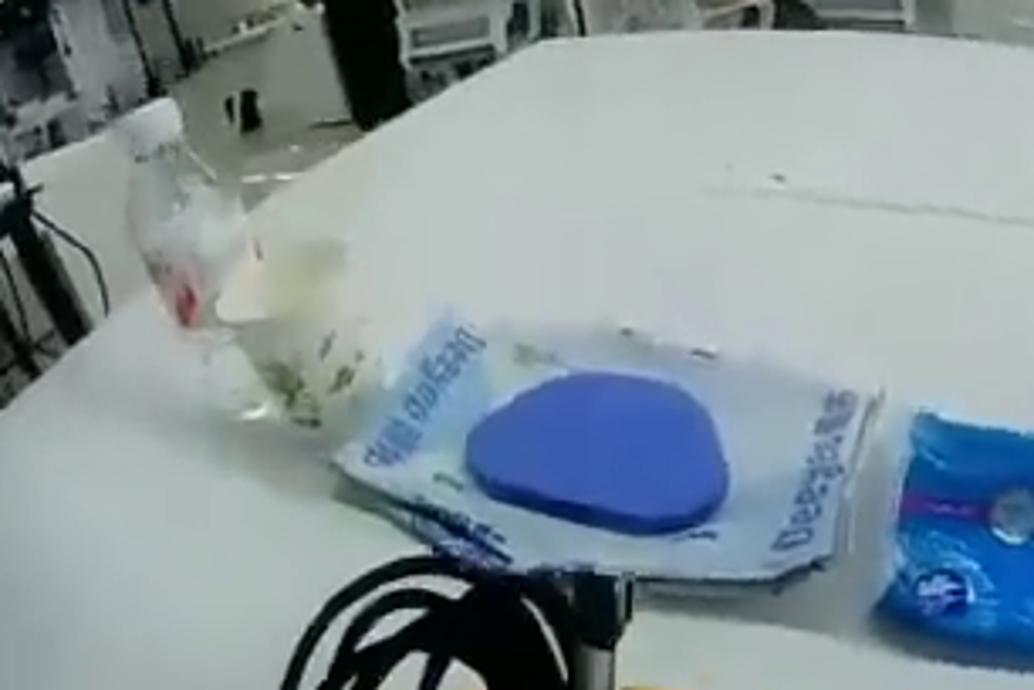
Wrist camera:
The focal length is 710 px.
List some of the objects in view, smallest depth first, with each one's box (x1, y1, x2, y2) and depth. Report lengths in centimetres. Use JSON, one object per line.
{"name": "blue oval sponge", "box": [466, 372, 730, 534], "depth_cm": 28.1}
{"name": "paper cup", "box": [216, 240, 375, 426], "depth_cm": 29.5}
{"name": "clear plastic bottle", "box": [125, 101, 260, 331], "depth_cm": 30.9}

